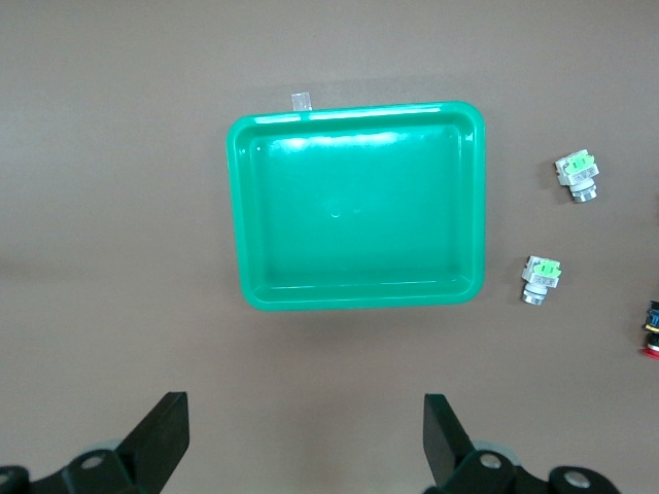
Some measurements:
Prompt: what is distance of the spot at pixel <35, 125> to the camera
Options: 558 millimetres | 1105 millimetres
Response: 558 millimetres

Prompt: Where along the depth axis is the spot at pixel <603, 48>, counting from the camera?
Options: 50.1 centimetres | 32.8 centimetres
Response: 50.1 centimetres

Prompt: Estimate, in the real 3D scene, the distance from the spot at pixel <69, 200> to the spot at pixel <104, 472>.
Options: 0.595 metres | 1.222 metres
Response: 0.595 metres

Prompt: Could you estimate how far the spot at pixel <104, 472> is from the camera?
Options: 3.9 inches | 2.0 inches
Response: 3.9 inches

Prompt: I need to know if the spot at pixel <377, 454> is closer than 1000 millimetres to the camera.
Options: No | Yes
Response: Yes

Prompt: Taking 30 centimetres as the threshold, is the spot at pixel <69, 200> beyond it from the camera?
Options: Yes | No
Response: Yes

